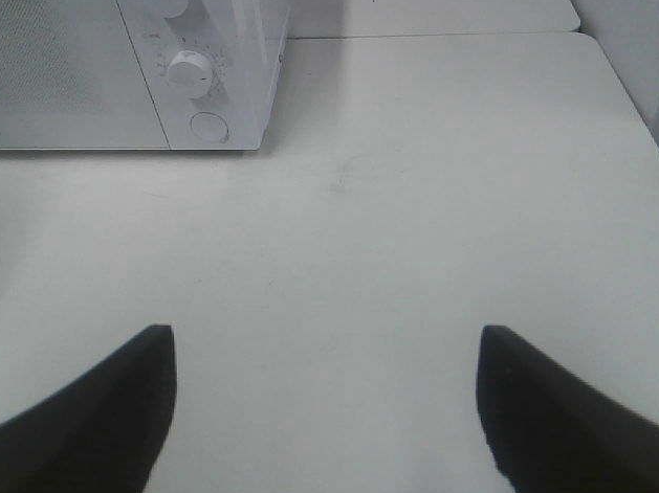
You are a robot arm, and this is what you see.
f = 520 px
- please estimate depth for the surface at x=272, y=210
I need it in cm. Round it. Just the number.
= 49
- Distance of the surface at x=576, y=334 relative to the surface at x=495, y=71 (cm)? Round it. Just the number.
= 36
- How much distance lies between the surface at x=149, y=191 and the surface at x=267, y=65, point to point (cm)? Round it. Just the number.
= 18
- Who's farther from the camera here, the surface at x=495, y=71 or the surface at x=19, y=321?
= surface at x=495, y=71
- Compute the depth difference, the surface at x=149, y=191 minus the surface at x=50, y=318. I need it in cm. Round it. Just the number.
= 9
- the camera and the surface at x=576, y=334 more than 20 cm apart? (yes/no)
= Yes
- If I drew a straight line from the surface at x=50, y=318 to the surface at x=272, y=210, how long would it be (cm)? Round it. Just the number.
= 20
